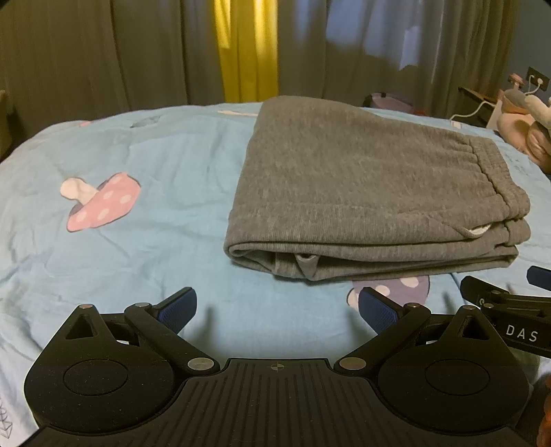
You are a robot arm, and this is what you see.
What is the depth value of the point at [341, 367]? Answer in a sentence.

The depth of the point at [341, 367] is 61 mm.

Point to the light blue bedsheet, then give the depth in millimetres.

[145, 227], 235 mm

